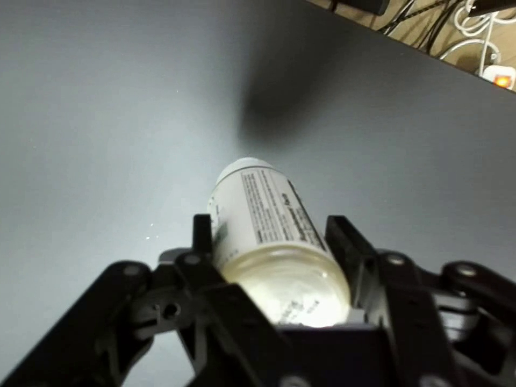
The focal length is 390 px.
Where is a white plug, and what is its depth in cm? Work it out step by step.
Pixel: (495, 72)
Endpoints: (486, 67), (515, 81)
Apparent span = sqrt((515 - 486)^2 + (81 - 67)^2) = 32 px
Actual span: about 9.1 cm
Depth = focal length * actual span / apparent span = 390 * 9.1 / 32 = 110.9 cm
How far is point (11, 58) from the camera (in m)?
0.303
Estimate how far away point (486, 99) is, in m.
0.281
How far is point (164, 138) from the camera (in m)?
0.313
